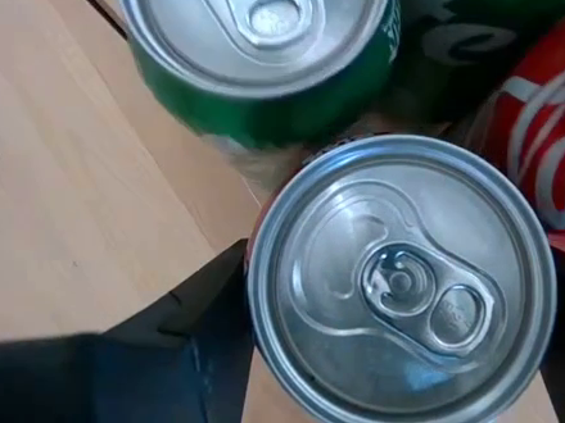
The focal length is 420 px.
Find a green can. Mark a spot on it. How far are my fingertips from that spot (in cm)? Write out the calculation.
Where the fingertips would meet: at (383, 263), depth ≈ 10.9 cm
Green can: at (253, 40), depth ≈ 8.1 cm
Forward = object depth - fingertip depth = 8.1 - 10.9 = -2.8 cm
Right of the fingertips ≈ -2.8 cm
Down from the fingertips ≈ -4.8 cm
Straight-line distance = √(forward² + right² + down²) = √((-2.8)² + (-2.8)² + (-4.8)²) = 6.2 cm
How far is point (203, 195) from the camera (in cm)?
24.2
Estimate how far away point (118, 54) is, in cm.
25.1
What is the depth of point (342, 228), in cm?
7.6
